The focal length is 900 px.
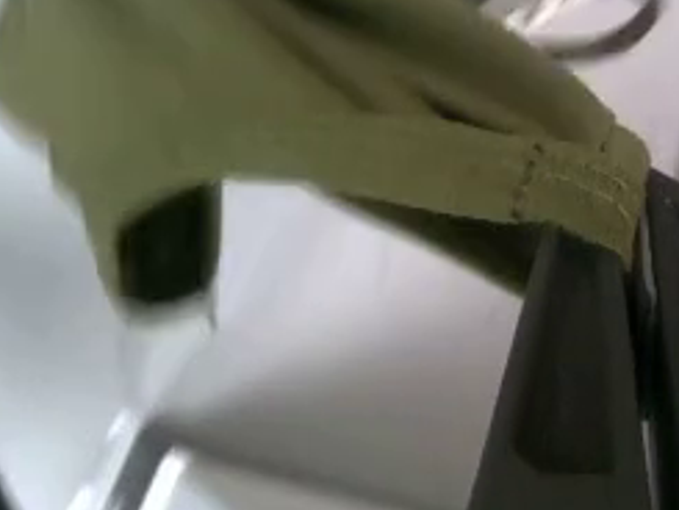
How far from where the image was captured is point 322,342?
970mm

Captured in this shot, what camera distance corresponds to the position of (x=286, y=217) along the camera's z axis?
0.943m

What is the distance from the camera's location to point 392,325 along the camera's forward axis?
1003 mm

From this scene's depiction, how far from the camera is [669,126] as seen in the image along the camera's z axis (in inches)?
45.60

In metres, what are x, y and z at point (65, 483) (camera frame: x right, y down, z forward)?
(-0.236, 0.204, 0.881)

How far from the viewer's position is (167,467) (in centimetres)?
81.2

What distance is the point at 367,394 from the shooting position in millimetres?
998

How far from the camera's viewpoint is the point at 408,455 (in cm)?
102.6

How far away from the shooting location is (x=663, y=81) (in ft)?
3.765

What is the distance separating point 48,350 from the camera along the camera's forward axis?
865mm

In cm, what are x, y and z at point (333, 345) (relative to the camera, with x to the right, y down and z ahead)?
(-0.1, 9.5, 97.7)

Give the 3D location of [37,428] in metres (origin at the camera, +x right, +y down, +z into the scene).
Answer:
(-0.256, 0.151, 0.869)
